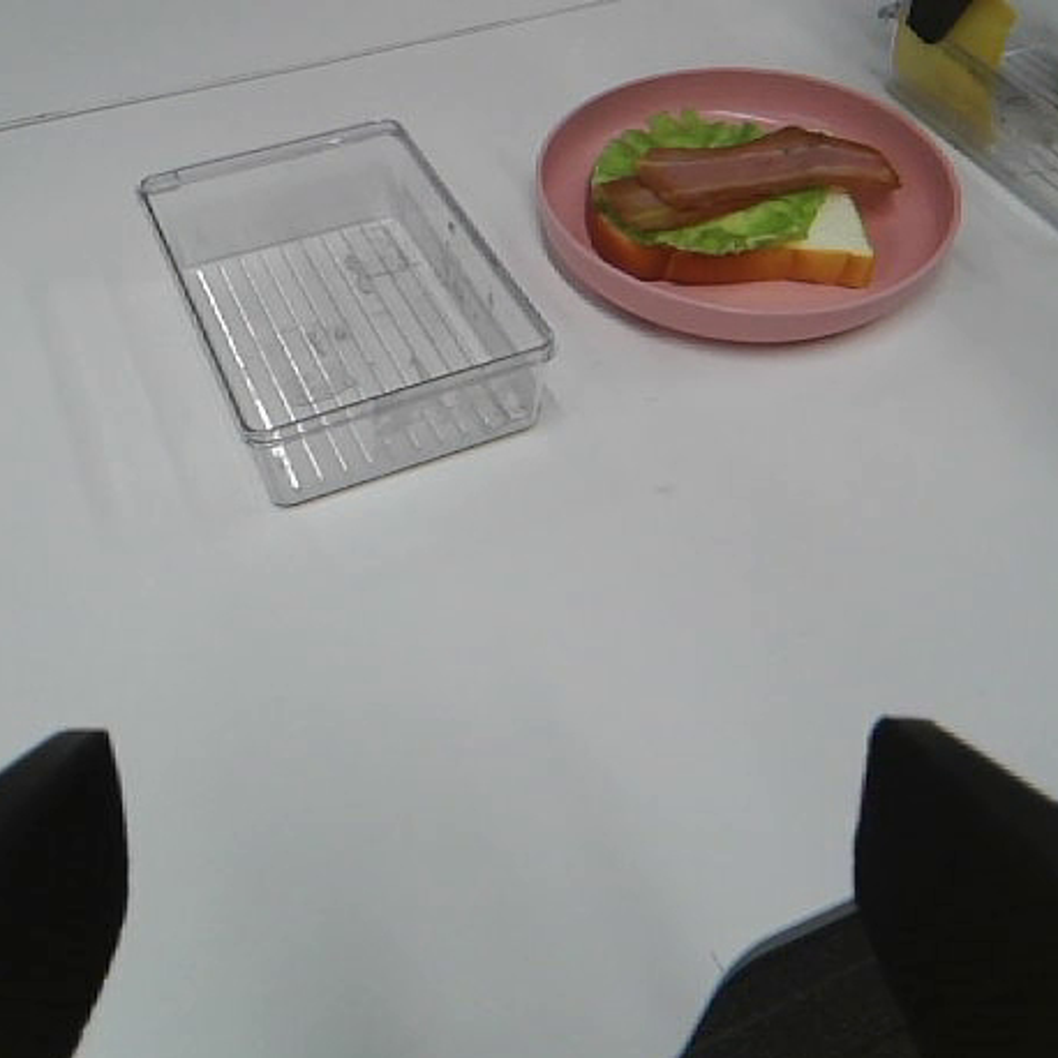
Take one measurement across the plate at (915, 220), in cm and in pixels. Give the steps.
True size ≈ 20.3 cm
Edges: (541, 204), (959, 204)
Apparent size = 959 − 541 = 418 px
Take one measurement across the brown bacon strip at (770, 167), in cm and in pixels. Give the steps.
True size ≈ 12.1 cm
Edges: (644, 186), (875, 152)
Apparent size = √((875 − 644)² + (186 − 152)²) = 233 px
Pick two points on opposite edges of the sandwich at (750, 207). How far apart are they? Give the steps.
True size ≈ 13.4 cm
Edges: (593, 182), (864, 226)
Apparent size = √((864 − 593)² + (226 − 182)²) = 275 px
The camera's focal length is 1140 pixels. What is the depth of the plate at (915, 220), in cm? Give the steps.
Depth = focal length × true size ÷ apparent size = 1140 × 20.3 ÷ 418 = 55.4 cm
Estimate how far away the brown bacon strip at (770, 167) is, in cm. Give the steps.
Depth = focal length × true size ÷ apparent size = 1140 × 12.1 ÷ 233 = 59.2 cm
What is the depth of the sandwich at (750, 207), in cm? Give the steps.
Depth = focal length × true size ÷ apparent size = 1140 × 13.4 ÷ 275 = 55.5 cm
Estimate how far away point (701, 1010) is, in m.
0.342
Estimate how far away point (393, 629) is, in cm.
43.2
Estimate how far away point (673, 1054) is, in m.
0.334
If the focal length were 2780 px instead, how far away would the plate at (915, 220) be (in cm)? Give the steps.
Depth = focal length × true size ÷ apparent size = 2780 × 20.3 ÷ 418 = 135.0 cm
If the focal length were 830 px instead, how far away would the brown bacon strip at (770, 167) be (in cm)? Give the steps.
Depth = focal length × true size ÷ apparent size = 830 × 12.1 ÷ 233 = 43.1 cm
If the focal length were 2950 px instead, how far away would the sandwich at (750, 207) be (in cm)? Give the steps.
Depth = focal length × true size ÷ apparent size = 2950 × 13.4 ÷ 275 = 143.7 cm
